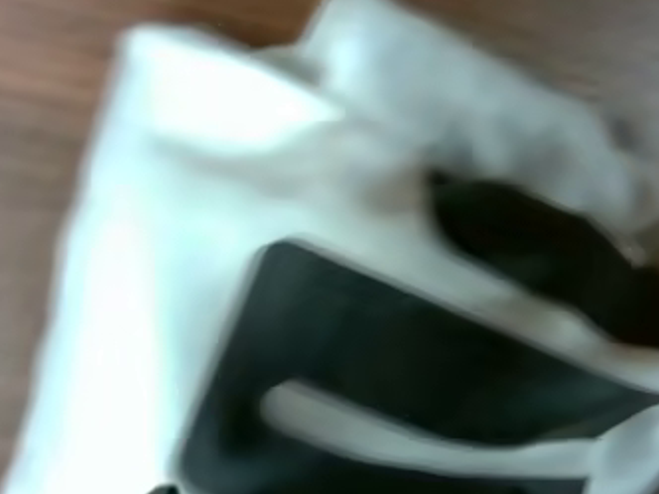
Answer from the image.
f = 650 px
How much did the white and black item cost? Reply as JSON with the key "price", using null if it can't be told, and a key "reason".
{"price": null, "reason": "The photo doesn't show what the item cost."}
Tell me if the point at pixel 366,368 is nearer to the camera than 60 millimetres.
No.
Tell me how far it is between the spot at 372,197 and the point at pixel 366,368. Reply in plain English.
Somewhere around 27 millimetres.
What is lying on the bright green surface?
The surface is brown rather than bright green, and a white item with black areas is lying on it.
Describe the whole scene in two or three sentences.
The photo is a blurry close-up of soft-looking white material, perhaps fabric or a bag, with large black areas on it. It lies on a brown surface that looks like wood. Part of the white material is brightly lit and nearly washed out.
Please report the distance between the lens and the spot at 592,141. Reply in plain English.
Roughly 126 millimetres.
